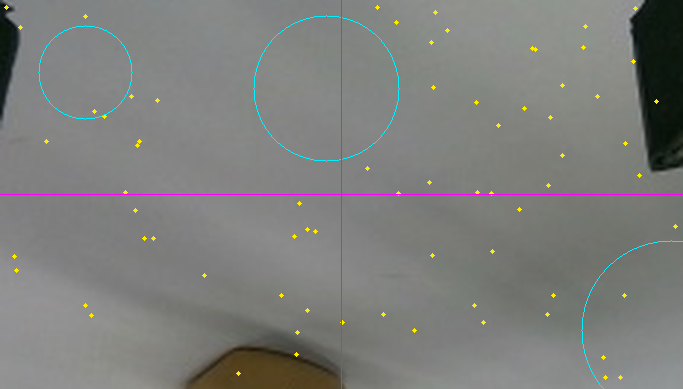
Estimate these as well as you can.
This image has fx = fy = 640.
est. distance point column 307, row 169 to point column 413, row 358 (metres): 0.15
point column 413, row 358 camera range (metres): 0.33
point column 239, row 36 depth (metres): 0.18
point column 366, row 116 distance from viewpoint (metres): 0.21
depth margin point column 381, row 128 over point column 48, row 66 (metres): 0.03
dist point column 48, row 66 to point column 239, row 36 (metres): 0.05
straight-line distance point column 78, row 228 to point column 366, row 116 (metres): 0.11
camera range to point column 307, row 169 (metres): 0.22
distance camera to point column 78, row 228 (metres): 0.23
